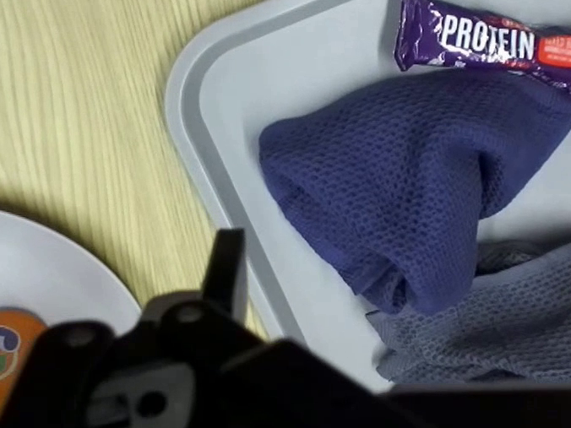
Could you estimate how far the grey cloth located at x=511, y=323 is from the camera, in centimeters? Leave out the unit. 41.1
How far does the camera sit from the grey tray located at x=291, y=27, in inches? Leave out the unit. 14.4
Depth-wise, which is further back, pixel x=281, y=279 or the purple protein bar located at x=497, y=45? pixel x=281, y=279
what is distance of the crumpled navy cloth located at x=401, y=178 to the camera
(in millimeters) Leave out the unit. 355
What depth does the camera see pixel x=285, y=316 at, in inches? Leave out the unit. 17.6
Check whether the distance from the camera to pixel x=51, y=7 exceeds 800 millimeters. no
